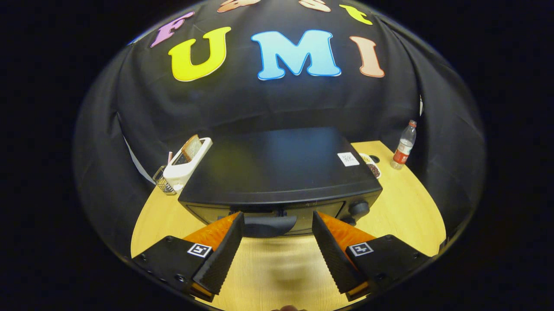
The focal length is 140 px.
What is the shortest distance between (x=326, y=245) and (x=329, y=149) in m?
0.180

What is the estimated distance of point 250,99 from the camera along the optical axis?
52.7cm

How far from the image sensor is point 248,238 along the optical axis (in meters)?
0.259

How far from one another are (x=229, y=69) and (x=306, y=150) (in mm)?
522

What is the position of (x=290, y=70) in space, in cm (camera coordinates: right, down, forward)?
(4.0, -41.6, 46.7)

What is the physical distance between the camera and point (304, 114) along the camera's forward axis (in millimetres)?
587

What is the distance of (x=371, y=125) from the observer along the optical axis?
63.5 cm

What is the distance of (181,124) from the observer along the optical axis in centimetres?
52.9

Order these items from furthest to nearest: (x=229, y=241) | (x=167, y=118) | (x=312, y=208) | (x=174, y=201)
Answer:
1. (x=167, y=118)
2. (x=174, y=201)
3. (x=312, y=208)
4. (x=229, y=241)

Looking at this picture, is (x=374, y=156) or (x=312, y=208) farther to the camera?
(x=374, y=156)

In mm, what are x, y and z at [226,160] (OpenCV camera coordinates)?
(-95, 5, 230)

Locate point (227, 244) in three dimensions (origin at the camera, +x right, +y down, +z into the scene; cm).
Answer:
(-4.0, 7.5, 7.8)

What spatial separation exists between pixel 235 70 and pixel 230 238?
62.2 centimetres

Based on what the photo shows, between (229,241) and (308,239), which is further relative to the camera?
(308,239)

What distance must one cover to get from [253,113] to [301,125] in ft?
0.723

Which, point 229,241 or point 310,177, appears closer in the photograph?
point 229,241

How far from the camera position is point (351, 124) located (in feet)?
2.063

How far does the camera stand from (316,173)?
0.183 metres

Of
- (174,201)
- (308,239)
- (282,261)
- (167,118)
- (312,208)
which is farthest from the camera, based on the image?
(167,118)

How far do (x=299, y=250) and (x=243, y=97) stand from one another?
24.41 inches

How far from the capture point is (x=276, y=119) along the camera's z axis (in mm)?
589

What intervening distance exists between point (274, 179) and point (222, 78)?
0.549 m

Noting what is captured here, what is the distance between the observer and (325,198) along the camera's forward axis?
0.476 ft
